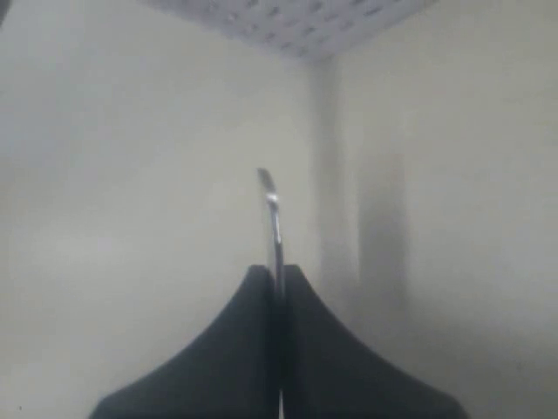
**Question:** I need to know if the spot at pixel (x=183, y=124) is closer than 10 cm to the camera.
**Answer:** no

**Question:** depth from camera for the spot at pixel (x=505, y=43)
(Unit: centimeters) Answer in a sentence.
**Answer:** Looking through the camera, the spot at pixel (x=505, y=43) is about 11.7 cm away.

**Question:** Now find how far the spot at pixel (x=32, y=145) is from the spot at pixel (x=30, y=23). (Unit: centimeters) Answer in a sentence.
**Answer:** The straight-line distance between the spot at pixel (x=30, y=23) and the spot at pixel (x=32, y=145) is 15.5 cm.

